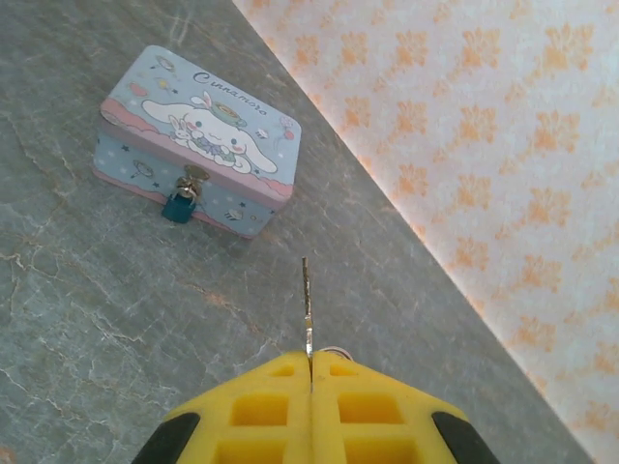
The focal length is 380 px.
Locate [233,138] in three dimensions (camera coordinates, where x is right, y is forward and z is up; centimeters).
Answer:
(-7.6, 35.7, 8.5)

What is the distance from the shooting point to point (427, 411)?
0.065 metres

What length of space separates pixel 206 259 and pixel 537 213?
0.424 m

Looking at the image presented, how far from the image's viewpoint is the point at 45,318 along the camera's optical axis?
264mm

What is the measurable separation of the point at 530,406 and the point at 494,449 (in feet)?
0.384

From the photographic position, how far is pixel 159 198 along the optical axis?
1.183 ft

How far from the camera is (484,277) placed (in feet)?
1.858

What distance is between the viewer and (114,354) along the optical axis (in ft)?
0.901

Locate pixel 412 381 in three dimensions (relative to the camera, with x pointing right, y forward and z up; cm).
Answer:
(11.0, 41.6, -16.9)

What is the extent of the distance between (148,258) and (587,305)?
536 mm

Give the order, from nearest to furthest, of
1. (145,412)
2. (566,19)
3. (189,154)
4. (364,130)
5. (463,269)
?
(145,412), (189,154), (566,19), (463,269), (364,130)

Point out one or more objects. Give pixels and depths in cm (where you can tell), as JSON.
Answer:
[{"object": "orange-patterned wall", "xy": [503, 145], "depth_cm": 49.8}, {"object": "grey marbled table", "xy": [77, 320], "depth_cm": 27.4}, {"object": "key", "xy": [307, 299]}, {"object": "pale blue tin", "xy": [198, 135], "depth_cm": 33.5}, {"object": "padlock", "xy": [178, 205], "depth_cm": 34.6}]

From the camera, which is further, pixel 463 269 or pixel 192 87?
pixel 463 269

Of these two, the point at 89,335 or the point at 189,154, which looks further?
the point at 189,154

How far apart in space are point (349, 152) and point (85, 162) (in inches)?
14.94

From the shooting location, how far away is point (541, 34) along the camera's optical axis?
0.438 m

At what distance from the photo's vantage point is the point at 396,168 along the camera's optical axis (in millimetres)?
601

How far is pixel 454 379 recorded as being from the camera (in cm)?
45.4
